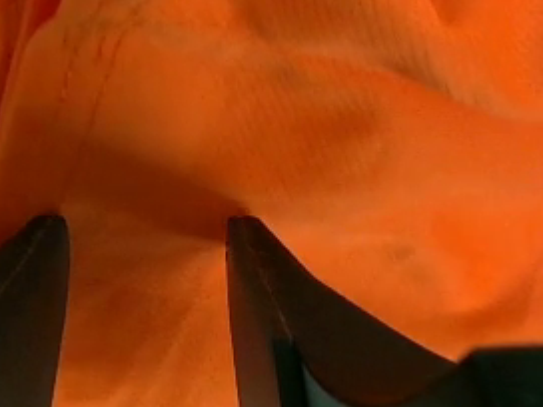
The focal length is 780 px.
* **depth order the point at x=474, y=232 vs the point at x=146, y=216 - farther:** the point at x=474, y=232
* **the point at x=354, y=150 camera range:** 142 millimetres
* **camera depth of the point at x=106, y=196:** 138 millimetres
